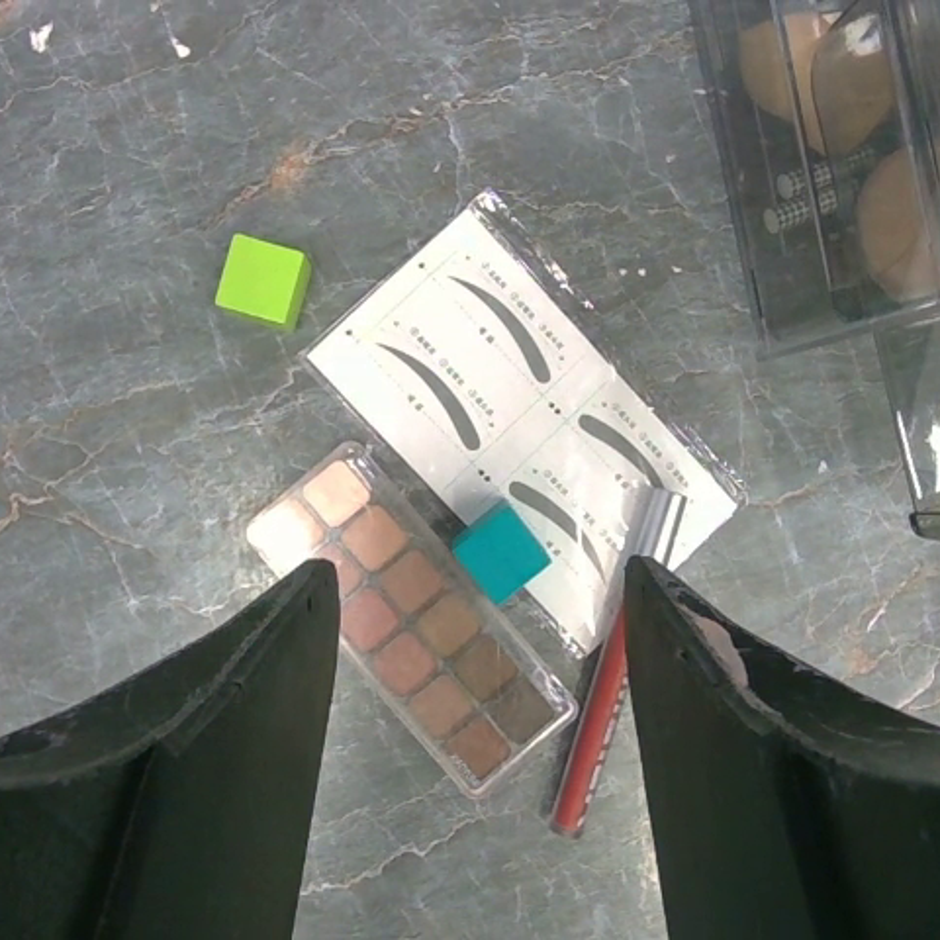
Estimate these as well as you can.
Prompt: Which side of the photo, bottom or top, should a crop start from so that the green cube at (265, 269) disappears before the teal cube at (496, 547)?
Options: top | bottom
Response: top

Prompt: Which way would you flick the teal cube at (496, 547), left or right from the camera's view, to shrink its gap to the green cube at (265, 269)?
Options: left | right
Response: left

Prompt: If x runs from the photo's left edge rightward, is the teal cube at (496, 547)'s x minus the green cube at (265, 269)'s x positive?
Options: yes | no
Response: yes

